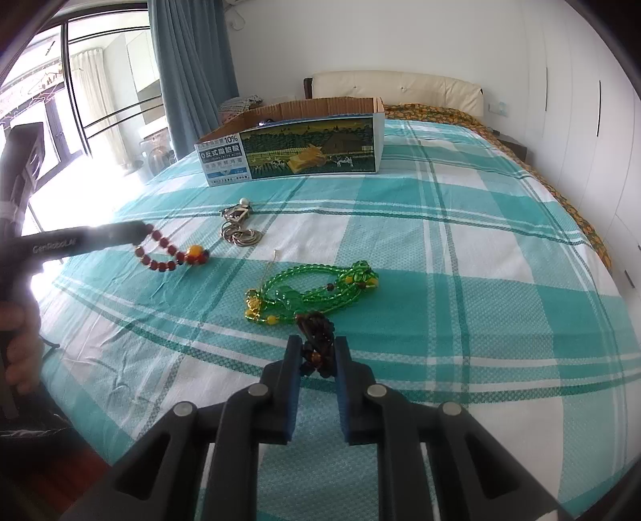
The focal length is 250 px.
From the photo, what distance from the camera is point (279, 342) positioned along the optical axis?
0.149 m

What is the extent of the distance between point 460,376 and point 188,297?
20.6 cm

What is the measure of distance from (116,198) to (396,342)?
333.2cm

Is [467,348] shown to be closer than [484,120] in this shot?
Yes

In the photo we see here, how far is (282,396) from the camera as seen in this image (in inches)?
2.93

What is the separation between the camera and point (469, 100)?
1.500 m

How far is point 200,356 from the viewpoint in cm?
14.6

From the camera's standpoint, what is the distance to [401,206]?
0.243m

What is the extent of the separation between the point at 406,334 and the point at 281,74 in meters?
2.771

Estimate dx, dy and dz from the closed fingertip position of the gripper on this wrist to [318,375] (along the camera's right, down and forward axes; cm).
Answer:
(0.0, 1.8, 0.1)

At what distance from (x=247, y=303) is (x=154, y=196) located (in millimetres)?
421

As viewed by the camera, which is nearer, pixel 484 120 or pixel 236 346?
pixel 236 346

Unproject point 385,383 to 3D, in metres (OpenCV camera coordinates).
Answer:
(0.037, 0.057, 0.121)

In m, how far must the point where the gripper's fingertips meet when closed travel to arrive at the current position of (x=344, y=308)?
0.039

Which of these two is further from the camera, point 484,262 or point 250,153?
point 250,153

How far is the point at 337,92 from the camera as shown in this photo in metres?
1.815

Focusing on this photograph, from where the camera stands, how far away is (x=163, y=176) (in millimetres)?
512

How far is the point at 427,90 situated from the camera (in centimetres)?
157.4

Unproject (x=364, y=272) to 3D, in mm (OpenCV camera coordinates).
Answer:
(32, -3, 158)

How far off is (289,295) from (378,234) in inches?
4.06

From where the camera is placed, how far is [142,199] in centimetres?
41.5

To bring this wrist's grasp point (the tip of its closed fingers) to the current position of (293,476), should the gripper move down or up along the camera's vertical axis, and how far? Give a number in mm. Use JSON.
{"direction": "down", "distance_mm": 60}

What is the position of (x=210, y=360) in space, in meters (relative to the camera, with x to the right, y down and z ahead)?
(-0.068, 0.054, 0.143)

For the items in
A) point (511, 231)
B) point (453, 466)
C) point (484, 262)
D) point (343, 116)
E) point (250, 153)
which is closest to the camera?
point (453, 466)

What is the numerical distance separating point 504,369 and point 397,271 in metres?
0.107

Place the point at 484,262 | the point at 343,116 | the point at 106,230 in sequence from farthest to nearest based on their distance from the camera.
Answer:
the point at 343,116, the point at 484,262, the point at 106,230

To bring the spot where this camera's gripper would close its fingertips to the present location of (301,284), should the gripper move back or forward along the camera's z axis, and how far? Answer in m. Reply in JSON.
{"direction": "forward", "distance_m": 0.052}
